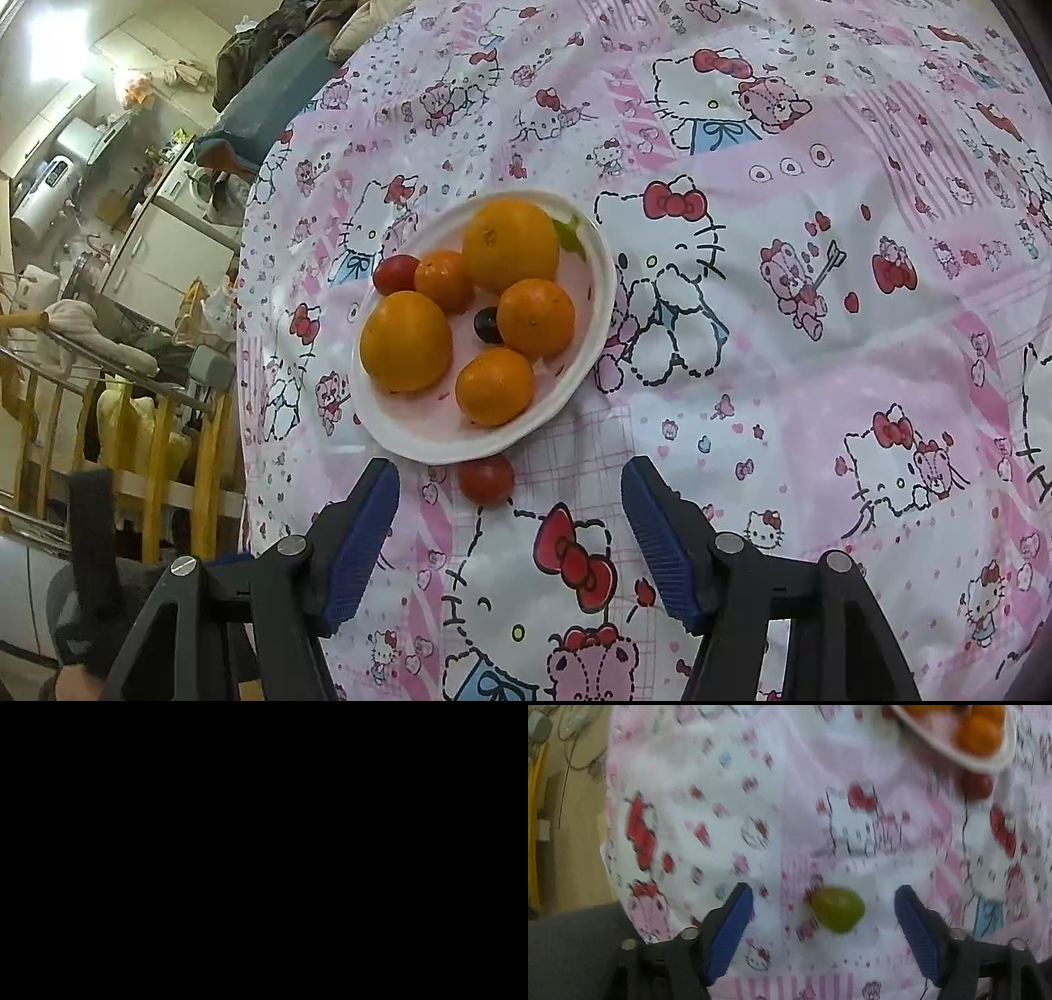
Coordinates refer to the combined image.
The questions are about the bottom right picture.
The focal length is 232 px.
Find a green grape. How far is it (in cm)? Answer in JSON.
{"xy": [839, 910], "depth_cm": 12.7}
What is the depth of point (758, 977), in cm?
12.7
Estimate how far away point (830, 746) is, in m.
0.16
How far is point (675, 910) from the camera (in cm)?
12.2
